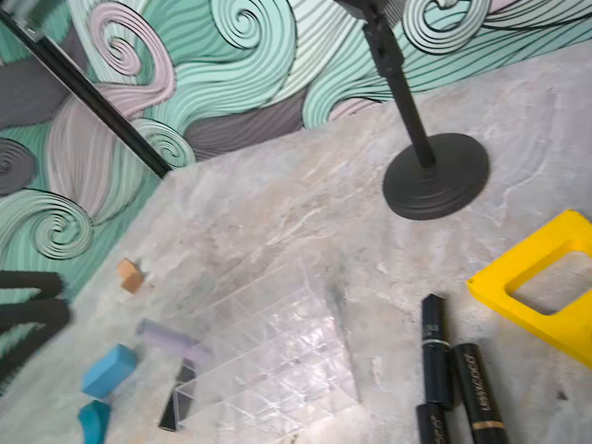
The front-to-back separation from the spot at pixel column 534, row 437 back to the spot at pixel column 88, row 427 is 0.19 m.
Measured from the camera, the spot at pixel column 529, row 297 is 0.21 m away.
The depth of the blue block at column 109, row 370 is 0.38 m.
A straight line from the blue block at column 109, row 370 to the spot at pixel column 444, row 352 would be 0.37 m long.
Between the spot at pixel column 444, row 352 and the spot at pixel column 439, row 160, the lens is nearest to the spot at pixel column 444, row 352.
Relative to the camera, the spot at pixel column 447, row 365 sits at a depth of 0.21 m.
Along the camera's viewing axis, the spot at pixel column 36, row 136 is 0.67 m out.
